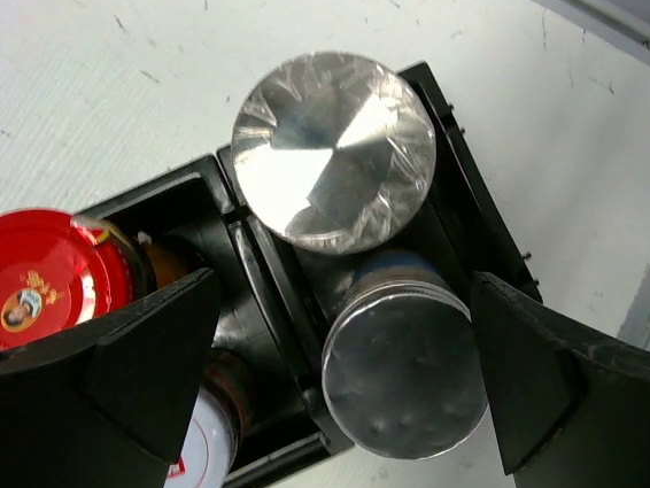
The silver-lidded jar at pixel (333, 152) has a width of 68 millimeters.
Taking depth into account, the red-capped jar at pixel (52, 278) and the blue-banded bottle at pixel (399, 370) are 125 millimeters apart.
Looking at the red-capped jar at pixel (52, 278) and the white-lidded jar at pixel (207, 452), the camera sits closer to the red-capped jar.
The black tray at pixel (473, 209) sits 240 millimeters from the camera.
